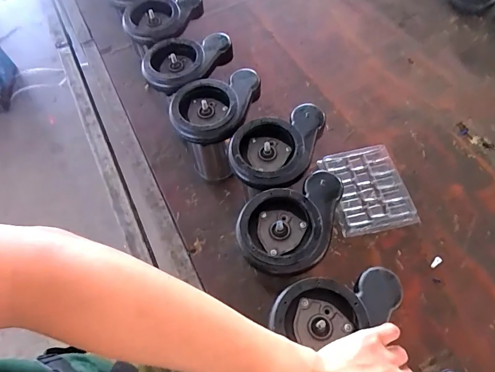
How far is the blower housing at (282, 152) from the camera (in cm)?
55.0
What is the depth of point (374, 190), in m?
0.676
